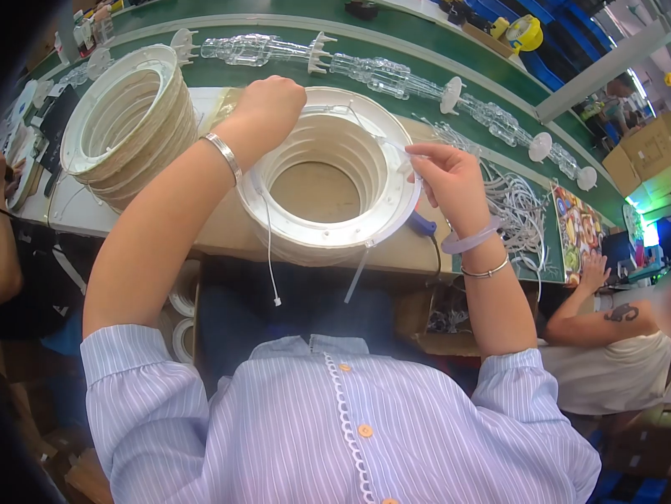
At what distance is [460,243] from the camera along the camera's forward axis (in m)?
0.245

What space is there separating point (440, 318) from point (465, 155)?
2.799 ft

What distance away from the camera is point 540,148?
0.536 meters

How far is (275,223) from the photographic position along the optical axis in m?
0.277

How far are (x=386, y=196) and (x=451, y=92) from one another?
1.335ft

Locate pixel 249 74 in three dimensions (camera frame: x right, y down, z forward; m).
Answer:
(-0.217, -0.410, 0.478)

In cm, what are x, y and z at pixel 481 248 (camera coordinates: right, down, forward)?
(14.8, -0.4, 23.3)

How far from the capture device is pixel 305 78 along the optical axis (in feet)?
1.611

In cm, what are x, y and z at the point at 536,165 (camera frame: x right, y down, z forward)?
(61.1, -27.6, 59.1)

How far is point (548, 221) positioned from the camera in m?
0.539

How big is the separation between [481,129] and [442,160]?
479 mm

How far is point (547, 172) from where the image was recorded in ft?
1.989

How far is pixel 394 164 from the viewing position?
320 millimetres

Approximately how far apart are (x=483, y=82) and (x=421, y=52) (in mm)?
226

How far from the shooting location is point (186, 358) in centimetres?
90.5

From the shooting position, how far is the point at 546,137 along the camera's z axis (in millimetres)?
510

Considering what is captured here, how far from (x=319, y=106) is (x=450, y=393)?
1.235ft
